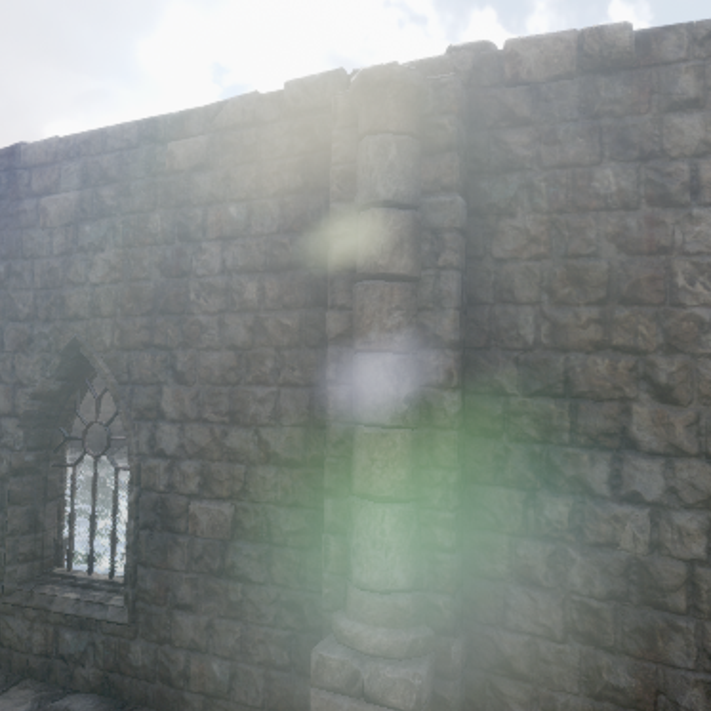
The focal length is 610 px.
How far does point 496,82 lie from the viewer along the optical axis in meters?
5.57

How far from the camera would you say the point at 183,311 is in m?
7.06

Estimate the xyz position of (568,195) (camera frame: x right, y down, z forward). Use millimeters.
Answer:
(1939, -1474, 5408)

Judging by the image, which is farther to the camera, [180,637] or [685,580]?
[180,637]

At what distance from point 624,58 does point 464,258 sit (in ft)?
7.24

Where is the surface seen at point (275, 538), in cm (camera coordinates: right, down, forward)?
(-84, 189, 666)

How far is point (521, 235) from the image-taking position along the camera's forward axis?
5582 mm

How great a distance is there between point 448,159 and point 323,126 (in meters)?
1.61

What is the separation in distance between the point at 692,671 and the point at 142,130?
779 centimetres

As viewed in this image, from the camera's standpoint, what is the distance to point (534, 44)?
5.35m

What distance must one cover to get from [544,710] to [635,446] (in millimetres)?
2428

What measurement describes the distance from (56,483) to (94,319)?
7.98 feet

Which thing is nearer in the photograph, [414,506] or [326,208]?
[414,506]

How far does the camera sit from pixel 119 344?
24.4 ft

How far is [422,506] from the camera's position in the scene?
5.66 metres

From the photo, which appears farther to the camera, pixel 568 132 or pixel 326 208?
pixel 326 208

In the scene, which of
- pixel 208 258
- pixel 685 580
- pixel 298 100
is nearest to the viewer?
pixel 685 580

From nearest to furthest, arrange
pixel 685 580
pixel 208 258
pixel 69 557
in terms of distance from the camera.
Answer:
pixel 685 580 → pixel 208 258 → pixel 69 557

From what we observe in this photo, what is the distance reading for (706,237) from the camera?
4.98 meters

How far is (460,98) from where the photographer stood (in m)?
5.44

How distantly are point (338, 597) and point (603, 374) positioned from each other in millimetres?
3216

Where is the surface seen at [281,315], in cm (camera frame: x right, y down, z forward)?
(-80, -46, 659)

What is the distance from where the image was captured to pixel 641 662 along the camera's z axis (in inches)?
207
